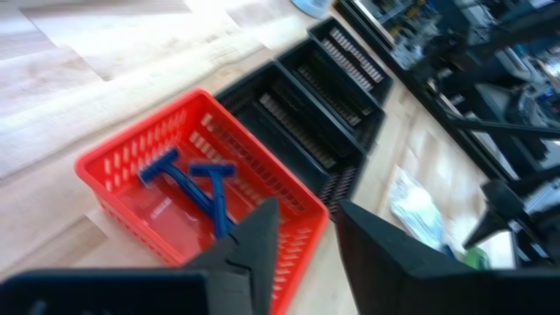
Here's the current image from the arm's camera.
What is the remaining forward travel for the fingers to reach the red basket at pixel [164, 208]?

Roughly 100mm ahead of the tips.

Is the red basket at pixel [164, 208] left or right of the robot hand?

Pretty sure it's left.

